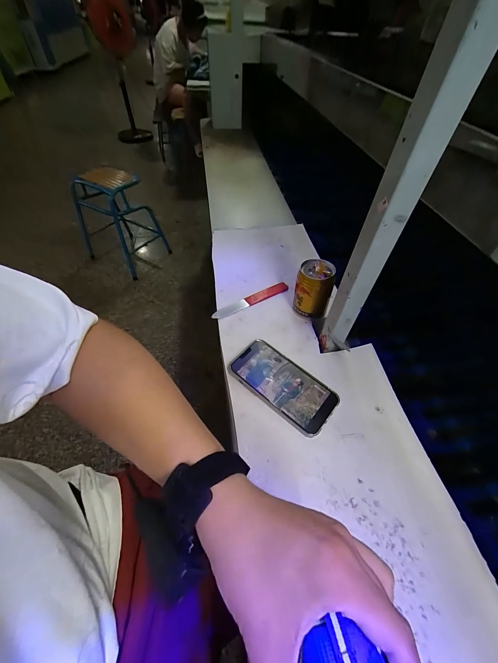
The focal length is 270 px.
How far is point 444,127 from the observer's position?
0.694 ft

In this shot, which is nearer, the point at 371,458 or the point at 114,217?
the point at 371,458

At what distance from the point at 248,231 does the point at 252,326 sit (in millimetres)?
318

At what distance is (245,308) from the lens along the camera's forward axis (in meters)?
0.511

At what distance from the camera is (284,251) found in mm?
634

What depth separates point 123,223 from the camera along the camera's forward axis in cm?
172.6

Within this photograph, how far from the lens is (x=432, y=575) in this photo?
29.1 cm

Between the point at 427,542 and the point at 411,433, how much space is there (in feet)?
0.394

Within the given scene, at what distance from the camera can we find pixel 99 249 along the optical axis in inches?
66.91

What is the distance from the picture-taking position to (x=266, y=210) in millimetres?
1347

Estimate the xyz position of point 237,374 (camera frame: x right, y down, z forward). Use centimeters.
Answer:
(-1.8, 6.5, 41.6)

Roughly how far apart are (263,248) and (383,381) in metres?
0.400

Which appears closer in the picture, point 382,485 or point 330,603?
point 330,603

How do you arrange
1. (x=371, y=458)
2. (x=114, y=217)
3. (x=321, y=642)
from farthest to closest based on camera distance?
(x=114, y=217) → (x=371, y=458) → (x=321, y=642)

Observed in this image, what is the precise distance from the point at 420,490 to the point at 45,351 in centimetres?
43.3

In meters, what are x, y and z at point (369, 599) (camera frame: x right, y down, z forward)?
(0.066, 0.146, 0.152)

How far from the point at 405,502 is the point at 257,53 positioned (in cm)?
140.2

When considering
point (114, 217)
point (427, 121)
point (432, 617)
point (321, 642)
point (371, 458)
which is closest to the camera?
point (321, 642)

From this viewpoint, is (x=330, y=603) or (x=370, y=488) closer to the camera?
(x=330, y=603)

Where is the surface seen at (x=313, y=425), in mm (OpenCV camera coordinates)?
(89, 128, 377)

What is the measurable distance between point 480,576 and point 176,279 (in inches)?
61.72

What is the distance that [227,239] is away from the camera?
0.647 metres

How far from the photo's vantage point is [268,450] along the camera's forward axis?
1.181 feet
